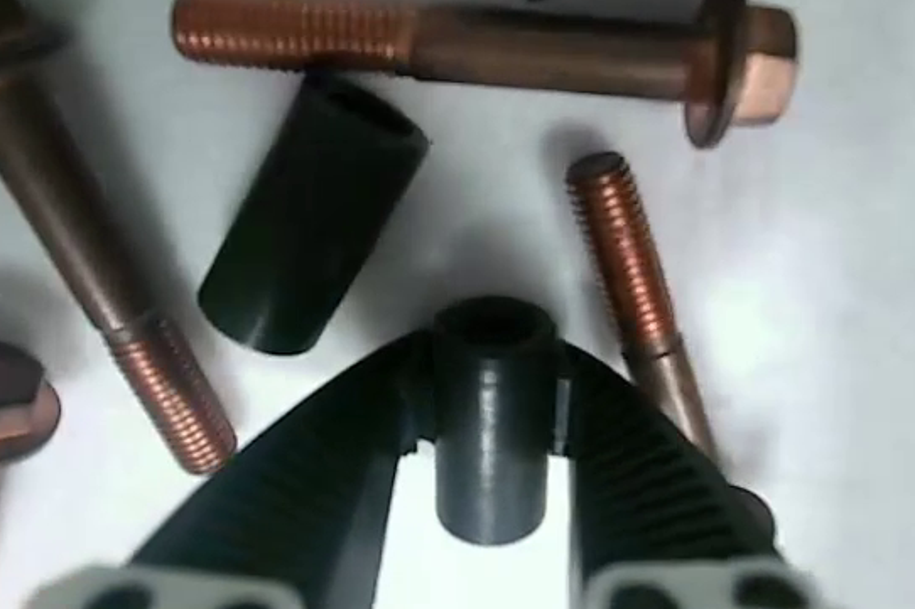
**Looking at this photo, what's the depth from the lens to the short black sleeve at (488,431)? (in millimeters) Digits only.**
108

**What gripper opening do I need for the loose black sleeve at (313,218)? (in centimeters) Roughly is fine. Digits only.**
2

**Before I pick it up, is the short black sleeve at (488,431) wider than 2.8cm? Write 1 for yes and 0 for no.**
0

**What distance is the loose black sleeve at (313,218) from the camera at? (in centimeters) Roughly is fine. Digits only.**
10

